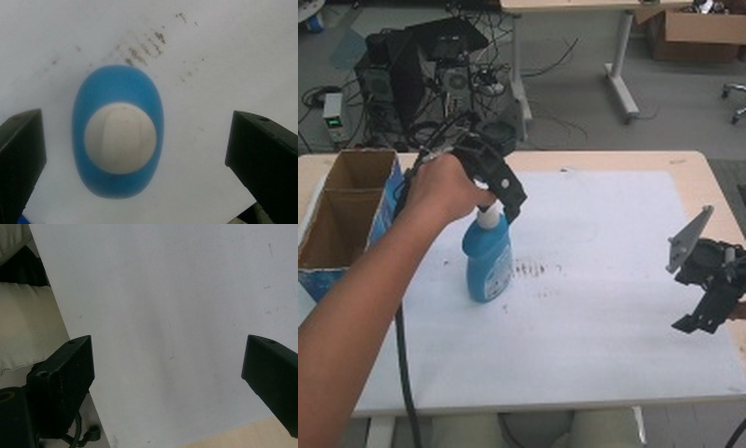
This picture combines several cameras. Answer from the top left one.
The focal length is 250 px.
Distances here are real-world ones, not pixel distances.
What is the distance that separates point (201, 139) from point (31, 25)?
240 mm

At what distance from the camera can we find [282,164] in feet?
0.273

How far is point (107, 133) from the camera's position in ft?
0.339

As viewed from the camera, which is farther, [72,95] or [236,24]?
[236,24]

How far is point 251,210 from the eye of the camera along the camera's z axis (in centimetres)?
57.6

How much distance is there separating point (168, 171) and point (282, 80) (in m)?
0.174

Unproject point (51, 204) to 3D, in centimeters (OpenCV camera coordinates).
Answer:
(-12.1, 11.6, 29.7)

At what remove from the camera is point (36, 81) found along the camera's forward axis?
278mm

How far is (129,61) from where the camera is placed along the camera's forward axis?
0.962 feet

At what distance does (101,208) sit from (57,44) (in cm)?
20.5

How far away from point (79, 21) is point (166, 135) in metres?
0.167

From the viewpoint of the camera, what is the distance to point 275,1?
31.4 cm

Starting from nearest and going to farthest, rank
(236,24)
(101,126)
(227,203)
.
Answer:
(101,126)
(236,24)
(227,203)

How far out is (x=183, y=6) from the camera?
0.974ft

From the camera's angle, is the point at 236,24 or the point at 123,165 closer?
the point at 123,165

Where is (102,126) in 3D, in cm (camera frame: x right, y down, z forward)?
(-2.0, 0.6, 10.4)

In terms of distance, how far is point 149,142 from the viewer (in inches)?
4.34

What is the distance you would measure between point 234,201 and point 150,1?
0.265 m

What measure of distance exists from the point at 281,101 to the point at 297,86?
0.085 ft

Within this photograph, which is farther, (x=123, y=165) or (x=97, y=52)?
(x=97, y=52)

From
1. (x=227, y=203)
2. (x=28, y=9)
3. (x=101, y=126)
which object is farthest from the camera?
(x=227, y=203)

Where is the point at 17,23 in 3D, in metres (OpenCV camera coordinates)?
(-0.148, -0.100, 0.267)

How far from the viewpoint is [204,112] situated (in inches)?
12.41
